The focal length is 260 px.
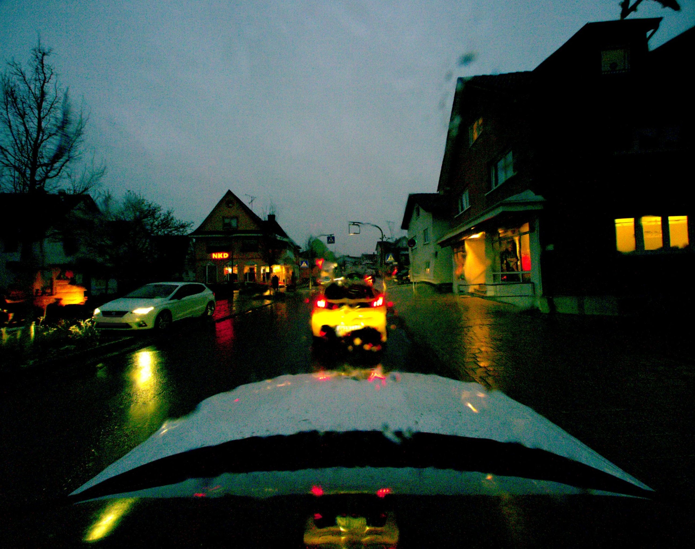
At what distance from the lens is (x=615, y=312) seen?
26.8 ft

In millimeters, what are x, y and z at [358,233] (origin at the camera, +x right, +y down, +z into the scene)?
(550, -3326, 22177)

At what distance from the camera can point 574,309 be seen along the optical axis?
27.1ft

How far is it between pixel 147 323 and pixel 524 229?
12248 millimetres

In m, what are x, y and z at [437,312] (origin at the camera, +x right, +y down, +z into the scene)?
(3.04, 1.40, 9.27)

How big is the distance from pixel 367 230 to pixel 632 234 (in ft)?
52.8

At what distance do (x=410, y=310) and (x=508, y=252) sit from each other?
4433mm

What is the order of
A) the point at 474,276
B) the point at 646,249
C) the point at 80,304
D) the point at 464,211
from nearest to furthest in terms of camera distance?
the point at 646,249 → the point at 80,304 → the point at 474,276 → the point at 464,211

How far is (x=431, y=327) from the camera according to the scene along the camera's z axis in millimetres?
7005

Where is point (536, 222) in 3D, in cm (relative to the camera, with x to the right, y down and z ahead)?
(594, -160, 839)

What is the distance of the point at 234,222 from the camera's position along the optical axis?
34.6 meters

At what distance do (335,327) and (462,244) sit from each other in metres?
12.1

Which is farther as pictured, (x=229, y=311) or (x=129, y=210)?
(x=129, y=210)

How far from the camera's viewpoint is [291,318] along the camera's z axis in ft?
30.6

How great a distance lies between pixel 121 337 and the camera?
6458 mm

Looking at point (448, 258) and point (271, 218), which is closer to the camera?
point (271, 218)

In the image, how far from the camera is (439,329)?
22.3ft

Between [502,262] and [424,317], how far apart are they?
214 inches

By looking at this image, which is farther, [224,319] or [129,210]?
[129,210]

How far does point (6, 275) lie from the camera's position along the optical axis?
77.2ft

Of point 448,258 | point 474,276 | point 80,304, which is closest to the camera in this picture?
point 80,304

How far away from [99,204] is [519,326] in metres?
10.4

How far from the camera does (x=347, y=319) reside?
213 inches
